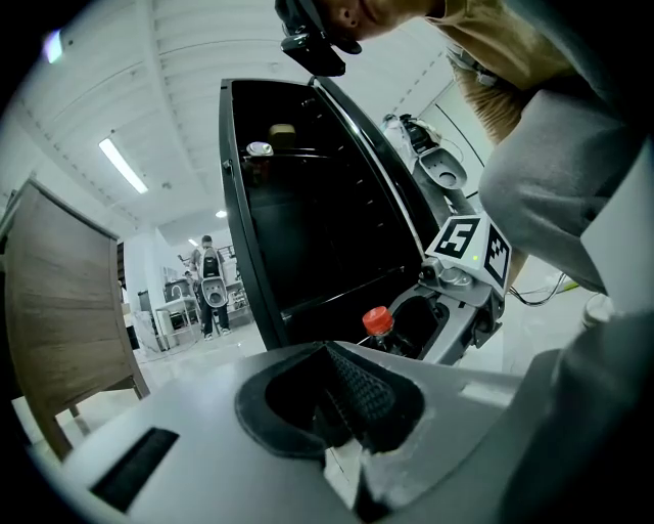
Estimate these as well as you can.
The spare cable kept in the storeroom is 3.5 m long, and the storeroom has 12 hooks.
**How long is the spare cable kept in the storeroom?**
The spare cable is 3.5 m long.

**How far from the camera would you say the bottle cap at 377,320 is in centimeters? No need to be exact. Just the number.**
15

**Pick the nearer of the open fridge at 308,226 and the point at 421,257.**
point at 421,257

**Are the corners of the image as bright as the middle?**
No, the corners are dark, as is common with a fisheye lens.

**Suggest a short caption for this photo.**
Wide-angle gripper view of an open black cabinet

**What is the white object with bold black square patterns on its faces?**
A cube with fiducial markers

